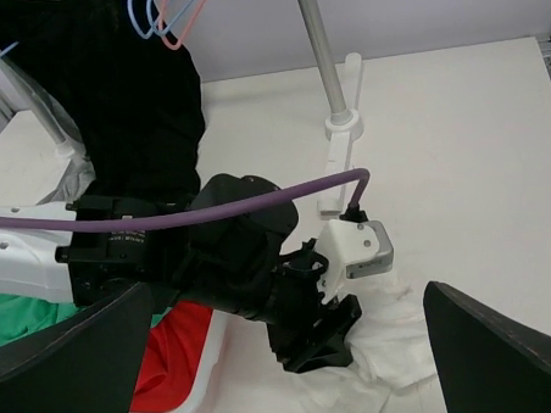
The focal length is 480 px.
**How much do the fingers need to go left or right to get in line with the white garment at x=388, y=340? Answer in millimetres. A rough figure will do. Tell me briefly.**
107 mm right, roughly.

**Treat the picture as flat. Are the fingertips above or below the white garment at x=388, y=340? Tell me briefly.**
The fingertips appear above the white garment at x=388, y=340 in the picture.

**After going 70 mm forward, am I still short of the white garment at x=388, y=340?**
Yes

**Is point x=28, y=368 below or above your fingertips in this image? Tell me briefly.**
In the image, point x=28, y=368 is below the fingertips.

